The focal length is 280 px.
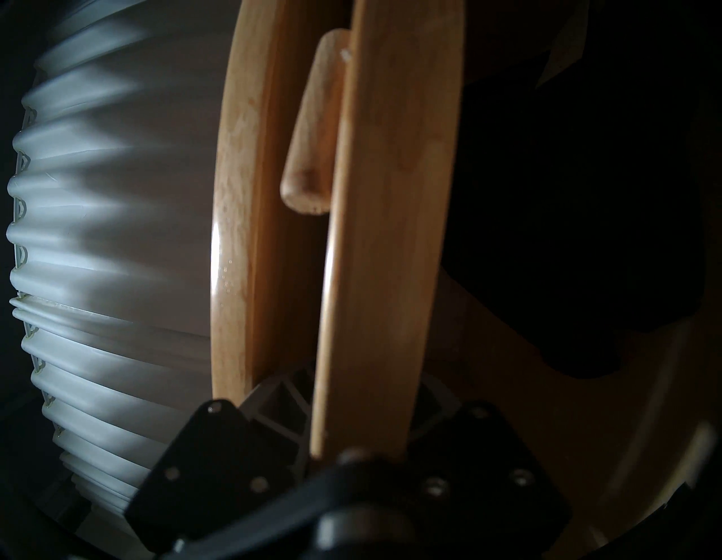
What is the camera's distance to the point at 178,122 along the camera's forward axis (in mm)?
809

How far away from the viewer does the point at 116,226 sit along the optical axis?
902 millimetres

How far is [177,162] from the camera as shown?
2.756 feet

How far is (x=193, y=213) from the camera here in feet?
2.865

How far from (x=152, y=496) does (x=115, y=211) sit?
124.1cm

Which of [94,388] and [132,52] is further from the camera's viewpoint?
[94,388]

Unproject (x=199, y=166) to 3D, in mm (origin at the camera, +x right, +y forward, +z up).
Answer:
(-513, 838, 365)

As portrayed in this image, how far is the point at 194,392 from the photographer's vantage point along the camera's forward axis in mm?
976

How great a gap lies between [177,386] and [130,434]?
1.556 ft

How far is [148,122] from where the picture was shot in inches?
32.09

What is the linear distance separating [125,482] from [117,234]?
1.311 meters

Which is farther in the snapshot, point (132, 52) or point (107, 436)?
point (107, 436)

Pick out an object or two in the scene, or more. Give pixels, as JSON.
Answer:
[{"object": "peg knob", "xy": [313, 128]}]

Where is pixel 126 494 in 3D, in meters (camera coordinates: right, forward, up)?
(-1.270, 1.115, -1.195)

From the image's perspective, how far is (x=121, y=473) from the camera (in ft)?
3.598

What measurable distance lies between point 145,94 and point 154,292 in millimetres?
715

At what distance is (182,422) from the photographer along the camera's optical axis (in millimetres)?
1010
